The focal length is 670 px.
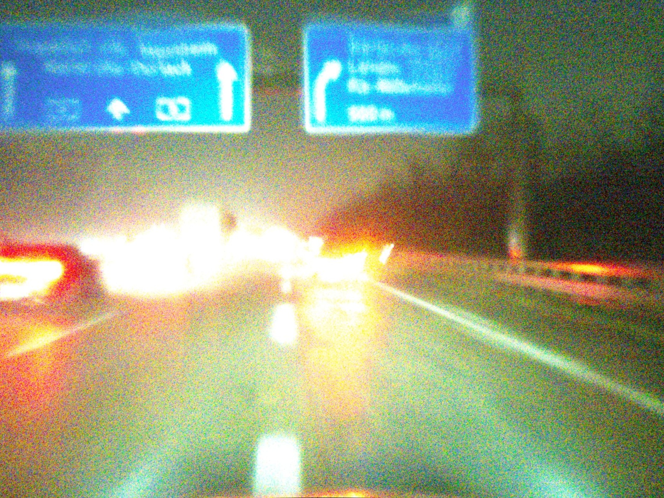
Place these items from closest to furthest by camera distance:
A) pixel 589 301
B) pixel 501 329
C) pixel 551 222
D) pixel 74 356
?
pixel 74 356 < pixel 501 329 < pixel 589 301 < pixel 551 222

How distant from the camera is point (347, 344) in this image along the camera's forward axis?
1069 cm

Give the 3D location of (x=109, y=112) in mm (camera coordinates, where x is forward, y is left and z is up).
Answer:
(23087, 7694, 4505)

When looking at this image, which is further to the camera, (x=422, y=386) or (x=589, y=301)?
(x=589, y=301)

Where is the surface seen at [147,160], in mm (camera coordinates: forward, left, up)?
(23365, 6445, 2951)

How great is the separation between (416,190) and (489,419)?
18375mm

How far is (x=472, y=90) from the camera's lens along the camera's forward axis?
23.9m

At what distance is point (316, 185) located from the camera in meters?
23.9

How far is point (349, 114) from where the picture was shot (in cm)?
2361

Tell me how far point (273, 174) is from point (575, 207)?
13102 millimetres

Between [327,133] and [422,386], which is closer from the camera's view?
[422,386]

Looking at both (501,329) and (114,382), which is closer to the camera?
(114,382)

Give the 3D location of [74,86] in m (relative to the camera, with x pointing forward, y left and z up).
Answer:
(22.98, 8.87, 5.33)

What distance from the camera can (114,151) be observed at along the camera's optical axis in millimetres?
23415

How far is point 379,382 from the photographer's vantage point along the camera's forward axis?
7633 millimetres

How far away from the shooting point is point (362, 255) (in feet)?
79.7

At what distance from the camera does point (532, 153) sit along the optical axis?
29014 millimetres

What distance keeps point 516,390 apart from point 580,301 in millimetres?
11133

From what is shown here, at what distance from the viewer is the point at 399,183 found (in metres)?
24.1

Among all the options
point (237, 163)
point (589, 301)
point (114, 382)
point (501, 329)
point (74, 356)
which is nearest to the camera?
point (114, 382)

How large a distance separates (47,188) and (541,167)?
64.8ft

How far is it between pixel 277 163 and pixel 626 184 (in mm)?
11663

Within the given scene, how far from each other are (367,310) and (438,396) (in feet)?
55.9
